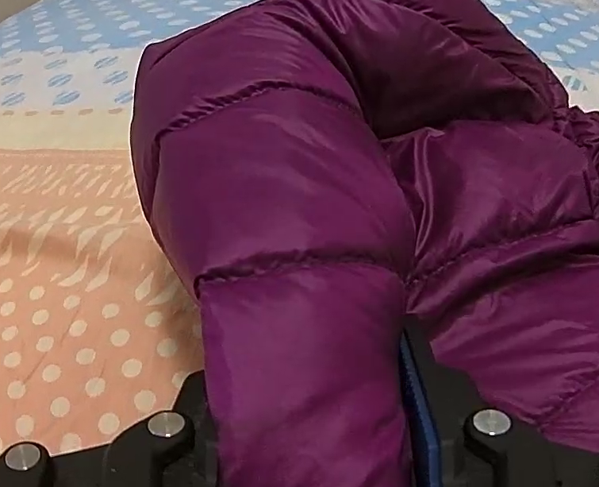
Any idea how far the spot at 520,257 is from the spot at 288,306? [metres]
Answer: The distance is about 0.072 m.
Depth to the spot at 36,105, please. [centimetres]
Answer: Approximately 42.3 cm.
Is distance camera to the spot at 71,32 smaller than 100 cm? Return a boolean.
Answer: True
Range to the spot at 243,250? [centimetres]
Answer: 10.0 cm from the camera.
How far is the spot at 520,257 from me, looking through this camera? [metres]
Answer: The depth is 0.127 m.
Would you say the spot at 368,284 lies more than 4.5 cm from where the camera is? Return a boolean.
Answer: True
